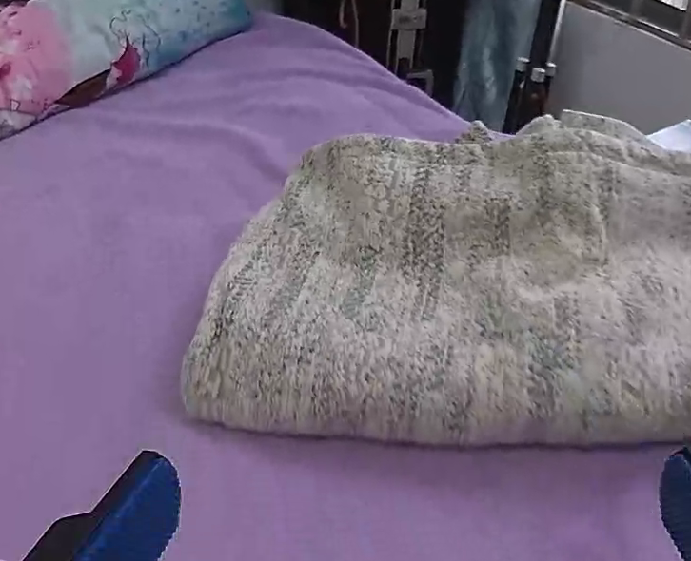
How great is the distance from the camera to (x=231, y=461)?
39.2cm

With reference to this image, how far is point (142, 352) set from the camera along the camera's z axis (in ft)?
1.541

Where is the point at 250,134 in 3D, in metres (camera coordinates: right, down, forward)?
(-0.127, -0.191, 0.752)

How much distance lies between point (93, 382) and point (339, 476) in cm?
21.3

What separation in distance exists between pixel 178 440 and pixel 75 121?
2.102 ft

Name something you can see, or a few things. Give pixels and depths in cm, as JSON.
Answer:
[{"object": "purple bed", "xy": [64, 346], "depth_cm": 46.8}, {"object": "grey-white knitted garment", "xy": [521, 289], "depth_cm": 42.8}]

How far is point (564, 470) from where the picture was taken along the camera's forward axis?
384 millimetres

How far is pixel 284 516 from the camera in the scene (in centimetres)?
35.9

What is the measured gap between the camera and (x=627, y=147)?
460 millimetres

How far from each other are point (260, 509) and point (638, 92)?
3.423 feet

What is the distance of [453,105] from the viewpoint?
1.248 meters

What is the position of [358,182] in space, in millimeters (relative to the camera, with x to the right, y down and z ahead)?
(11, -87, 517)

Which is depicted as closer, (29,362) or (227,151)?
(29,362)

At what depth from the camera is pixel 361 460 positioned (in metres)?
0.402

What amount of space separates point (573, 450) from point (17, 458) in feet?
1.357

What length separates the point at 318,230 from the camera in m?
0.519

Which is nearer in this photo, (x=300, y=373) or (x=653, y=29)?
(x=300, y=373)

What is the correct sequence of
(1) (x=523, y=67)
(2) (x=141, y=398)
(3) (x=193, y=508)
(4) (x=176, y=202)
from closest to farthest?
(3) (x=193, y=508) → (2) (x=141, y=398) → (4) (x=176, y=202) → (1) (x=523, y=67)
